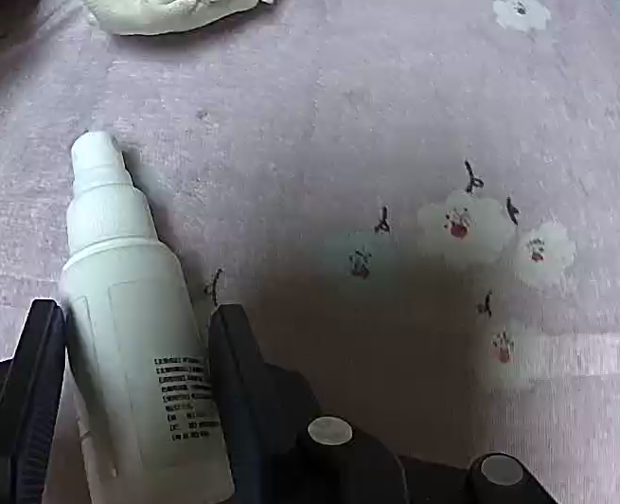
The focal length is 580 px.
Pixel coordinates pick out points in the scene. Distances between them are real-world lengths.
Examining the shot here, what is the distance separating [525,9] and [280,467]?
17.6 centimetres

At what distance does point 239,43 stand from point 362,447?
0.470 ft

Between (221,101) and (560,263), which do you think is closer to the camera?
(560,263)

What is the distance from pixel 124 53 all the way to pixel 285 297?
0.105 m

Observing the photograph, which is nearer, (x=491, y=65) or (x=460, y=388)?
(x=460, y=388)

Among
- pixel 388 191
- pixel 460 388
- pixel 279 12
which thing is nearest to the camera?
pixel 460 388

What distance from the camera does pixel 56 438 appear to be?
5.03 inches

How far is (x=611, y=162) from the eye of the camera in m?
0.158

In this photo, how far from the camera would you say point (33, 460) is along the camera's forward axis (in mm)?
79

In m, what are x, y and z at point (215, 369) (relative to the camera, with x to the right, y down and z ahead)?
(-0.017, 0.021, 0.104)

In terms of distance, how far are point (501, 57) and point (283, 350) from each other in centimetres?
11.6

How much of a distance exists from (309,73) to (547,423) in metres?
0.123

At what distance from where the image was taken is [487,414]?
5.16 inches

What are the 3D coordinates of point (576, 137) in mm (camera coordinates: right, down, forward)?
(84, -30, 163)

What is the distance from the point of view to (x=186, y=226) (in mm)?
155

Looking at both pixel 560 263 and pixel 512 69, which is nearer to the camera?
pixel 560 263

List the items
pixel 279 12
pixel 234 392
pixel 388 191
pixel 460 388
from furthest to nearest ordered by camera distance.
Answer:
1. pixel 279 12
2. pixel 388 191
3. pixel 460 388
4. pixel 234 392

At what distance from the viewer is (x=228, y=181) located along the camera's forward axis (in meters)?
0.160

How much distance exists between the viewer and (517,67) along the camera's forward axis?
0.175 meters

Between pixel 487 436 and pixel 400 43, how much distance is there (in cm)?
12.1

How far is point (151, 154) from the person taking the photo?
16.5 centimetres

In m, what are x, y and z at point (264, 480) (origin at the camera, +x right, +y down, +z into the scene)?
(-0.005, 0.032, 0.079)

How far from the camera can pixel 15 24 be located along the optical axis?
0.195m
